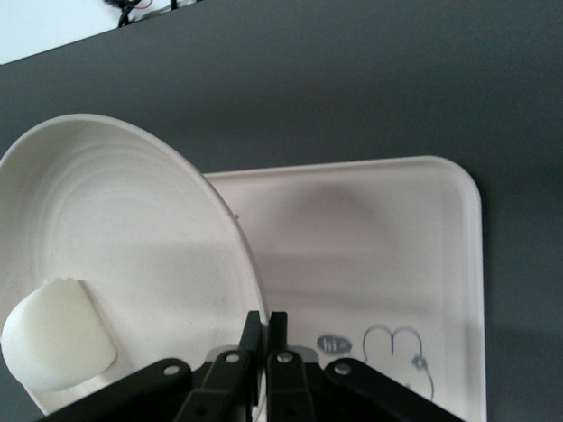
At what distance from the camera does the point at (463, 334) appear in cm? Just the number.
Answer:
23.0
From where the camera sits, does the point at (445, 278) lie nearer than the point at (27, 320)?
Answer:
No
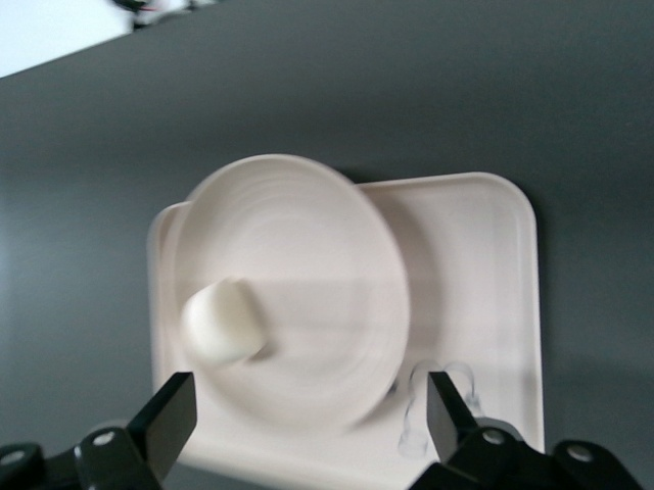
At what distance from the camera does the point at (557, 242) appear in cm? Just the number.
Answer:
22.9
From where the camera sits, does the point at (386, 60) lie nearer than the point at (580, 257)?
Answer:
No
